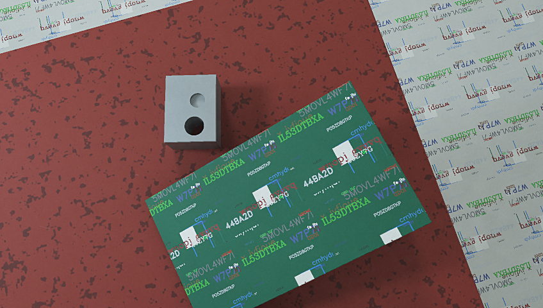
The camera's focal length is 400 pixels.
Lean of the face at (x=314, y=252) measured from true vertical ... 74 deg
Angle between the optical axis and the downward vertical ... 11 deg
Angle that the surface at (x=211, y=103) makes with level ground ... 0 deg
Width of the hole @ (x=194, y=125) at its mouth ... 18 mm
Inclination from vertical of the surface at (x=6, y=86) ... 90 deg
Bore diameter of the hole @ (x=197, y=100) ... 14 mm
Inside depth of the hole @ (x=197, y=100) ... 4 mm
